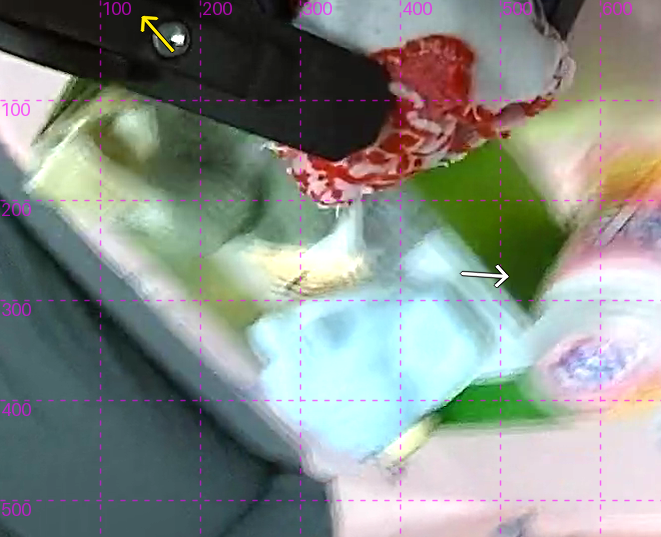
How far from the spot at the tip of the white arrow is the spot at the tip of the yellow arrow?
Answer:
It comes to 19.5 cm.
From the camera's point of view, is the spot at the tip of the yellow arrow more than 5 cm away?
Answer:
yes
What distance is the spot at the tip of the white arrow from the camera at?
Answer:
Roughly 23.7 cm from the viewpoint.
